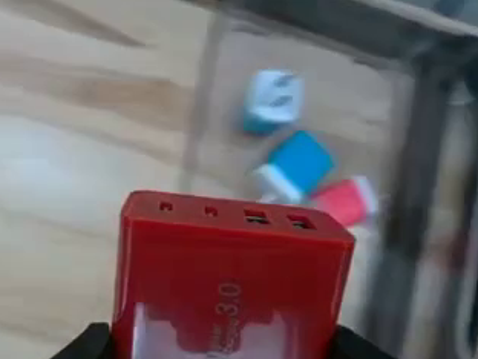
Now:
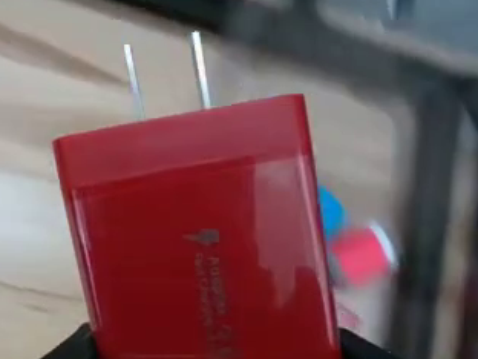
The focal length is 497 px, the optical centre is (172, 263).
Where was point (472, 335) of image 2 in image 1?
[459, 289]
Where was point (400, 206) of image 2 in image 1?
[389, 161]
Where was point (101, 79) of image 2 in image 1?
[120, 40]
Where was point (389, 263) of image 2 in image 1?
[374, 211]
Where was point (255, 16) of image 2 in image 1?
out of view
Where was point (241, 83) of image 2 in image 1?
[245, 45]
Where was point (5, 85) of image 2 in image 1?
[33, 42]
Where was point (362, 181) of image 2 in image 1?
[357, 139]
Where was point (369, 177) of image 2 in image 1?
[365, 135]
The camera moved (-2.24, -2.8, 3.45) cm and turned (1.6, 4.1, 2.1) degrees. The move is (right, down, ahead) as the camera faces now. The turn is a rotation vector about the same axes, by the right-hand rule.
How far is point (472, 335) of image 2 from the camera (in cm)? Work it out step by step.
Same point in image 1: (459, 289)
Lens distortion: small
Without the rotation = (459, 289) rotated by (-1.6, -4.1, -2.1) degrees = (415, 292)
Shift in x = 415 - 472 = -57 px
Pixels from centre = 415 - 172 = 243 px
Depth = (focal length * move right - pixels from centre * move ahead) / shift = (497 * (-2.24) - 243 * 3.45) / (-57) = (-1113.28 - 838.35) / (-57) = -1951.63 / (-57) = 34.2 cm
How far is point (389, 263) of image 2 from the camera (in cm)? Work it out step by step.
Same point in image 1: (374, 211)
Lens distortion: small
Without the rotation = (374, 211) rotated by (-1.6, -4.1, -2.1) degrees = (331, 220)
Shift in x = 331 - 389 = -58 px
Pixels from centre = 331 - 172 = 159 px
Depth = (focal length * move right - pixels from centre * move ahead) / shift = (497 * (-2.24) - 159 * 3.45) / (-58) = (-1113.28 - 548.55) / (-58) = -1661.83 / (-58) = 28.7 cm
